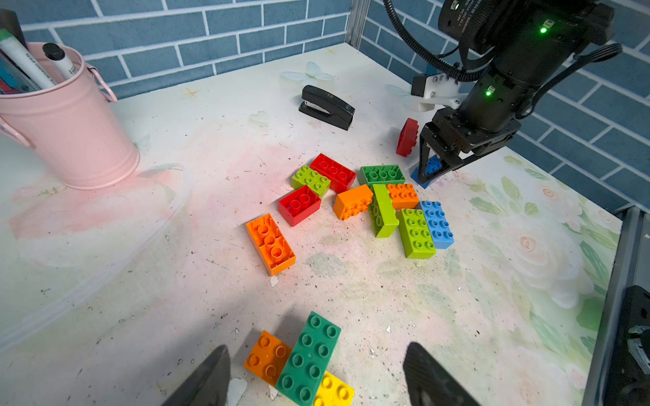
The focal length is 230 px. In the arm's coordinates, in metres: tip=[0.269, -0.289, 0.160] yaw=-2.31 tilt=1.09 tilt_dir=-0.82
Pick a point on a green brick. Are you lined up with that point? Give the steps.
Green brick: at (309, 358)
Spot straight below the gripper: (295, 367)
Offset right in the picture: about 0.012 m
Offset up in the picture: about 0.007 m
Picture right, in the arm's axes = (cos(yaw), sin(yaw)) = (cos(-2.31), sin(-2.31)) = (-0.674, -0.739)
Picture up, in the arm's axes = (-sin(yaw), cos(yaw)) = (0.739, -0.674)
Move = offset right * picture right + offset up * picture up = 0.012 * (-0.674, -0.739) + 0.007 * (0.739, -0.674) = (-0.003, -0.014) m
Target = tip + move = (0.269, -0.289) + (-0.003, -0.014) = (0.266, -0.303) m
Distance to move = sqrt((-0.003)^2 + (-0.014)^2) = 0.014 m
Lined up (within 0.02 m)? 0.014 < 0.02, so yes
